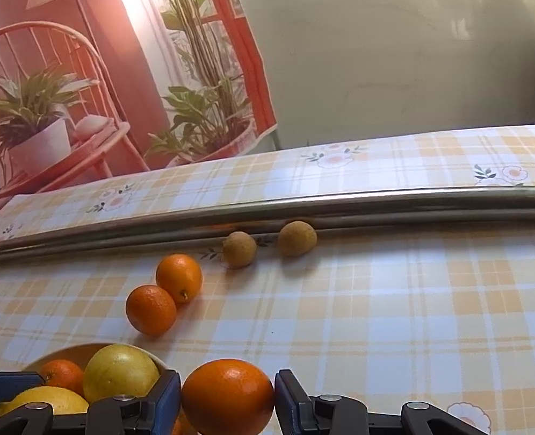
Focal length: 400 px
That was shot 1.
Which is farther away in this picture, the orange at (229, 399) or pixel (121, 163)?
pixel (121, 163)
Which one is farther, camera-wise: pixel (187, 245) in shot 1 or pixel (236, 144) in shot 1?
pixel (236, 144) in shot 1
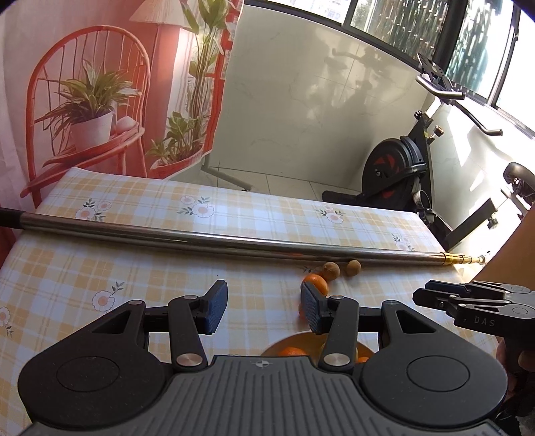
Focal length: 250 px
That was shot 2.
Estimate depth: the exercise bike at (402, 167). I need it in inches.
44.5
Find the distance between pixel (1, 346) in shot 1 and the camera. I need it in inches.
12.1
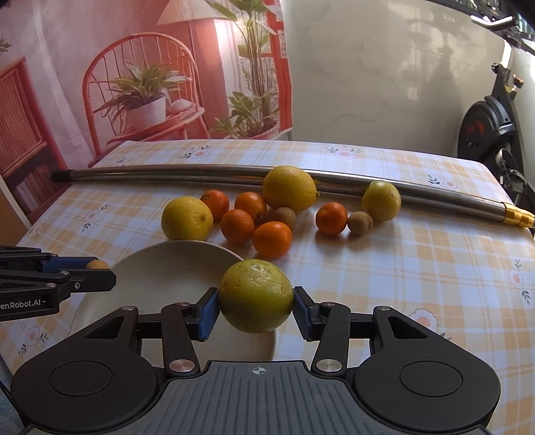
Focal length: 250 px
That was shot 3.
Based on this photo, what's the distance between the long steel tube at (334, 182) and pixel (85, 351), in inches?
11.9
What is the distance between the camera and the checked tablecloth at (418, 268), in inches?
8.5
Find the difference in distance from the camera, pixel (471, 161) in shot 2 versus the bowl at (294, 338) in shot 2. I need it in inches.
26.6
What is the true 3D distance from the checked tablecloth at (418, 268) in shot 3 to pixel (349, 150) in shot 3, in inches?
10.4
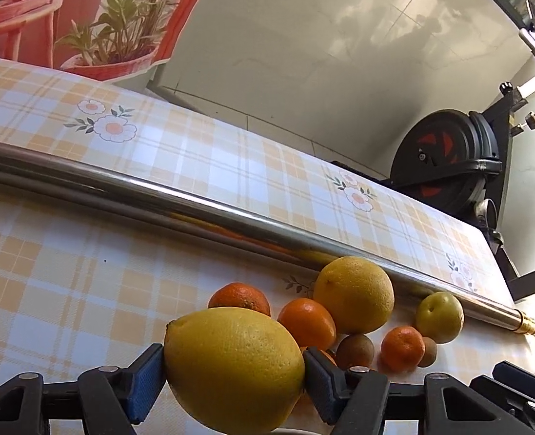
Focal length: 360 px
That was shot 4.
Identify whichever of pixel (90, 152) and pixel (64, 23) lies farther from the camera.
pixel (64, 23)
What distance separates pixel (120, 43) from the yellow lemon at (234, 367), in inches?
36.0
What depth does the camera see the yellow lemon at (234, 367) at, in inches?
4.4
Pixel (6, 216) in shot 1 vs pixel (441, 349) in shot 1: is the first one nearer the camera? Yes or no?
no
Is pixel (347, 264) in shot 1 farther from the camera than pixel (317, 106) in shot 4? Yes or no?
no
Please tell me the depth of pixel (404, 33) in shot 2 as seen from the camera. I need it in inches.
43.2
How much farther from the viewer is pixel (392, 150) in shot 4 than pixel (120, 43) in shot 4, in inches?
30.0
